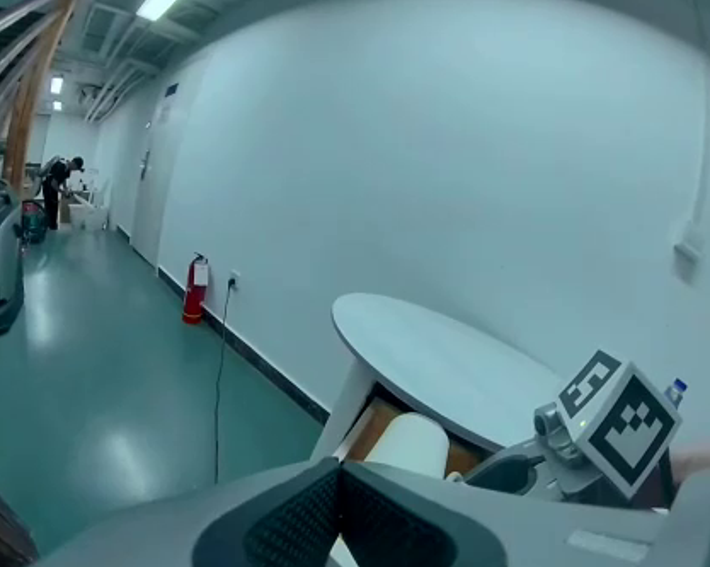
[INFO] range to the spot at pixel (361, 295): 25 inches
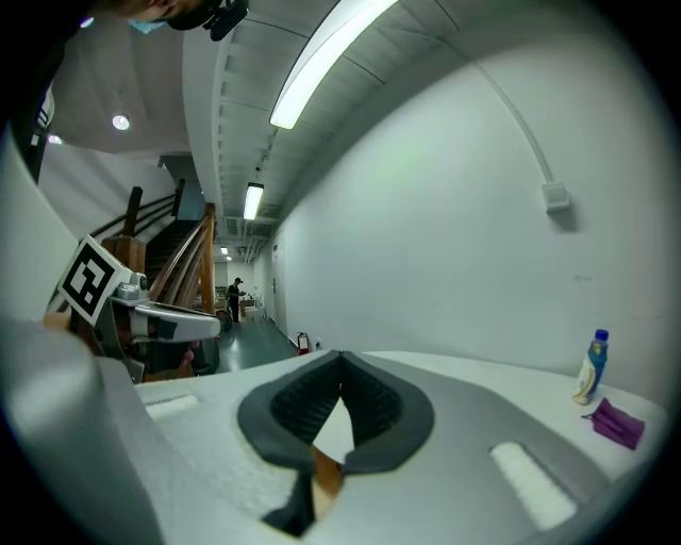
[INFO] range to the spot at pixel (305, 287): 77 inches
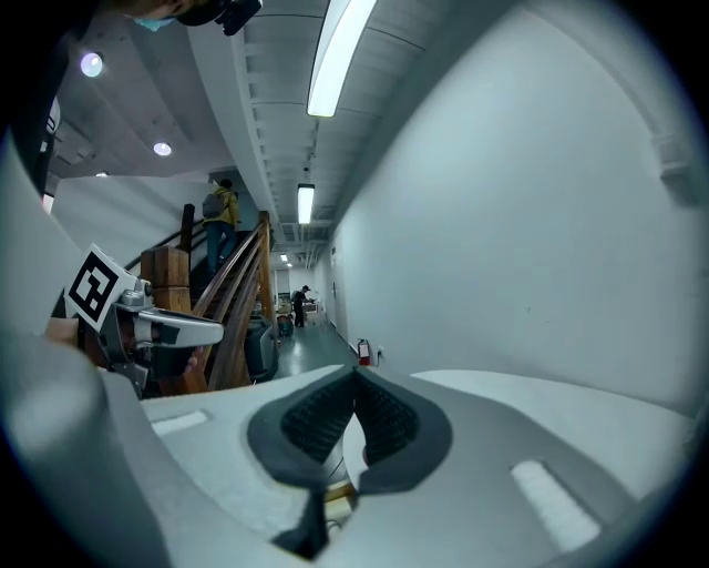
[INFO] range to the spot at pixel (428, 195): 34 inches
